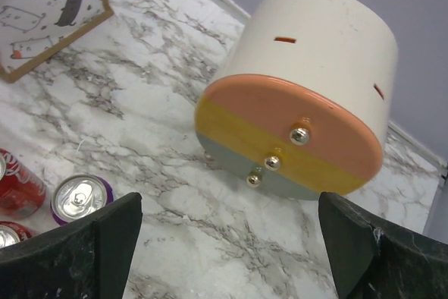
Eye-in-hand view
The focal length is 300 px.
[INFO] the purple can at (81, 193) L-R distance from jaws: 6.6 in to the left.
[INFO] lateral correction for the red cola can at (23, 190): Left.
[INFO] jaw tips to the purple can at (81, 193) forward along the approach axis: 3.9 in.
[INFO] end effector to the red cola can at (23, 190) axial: 4.5 in.
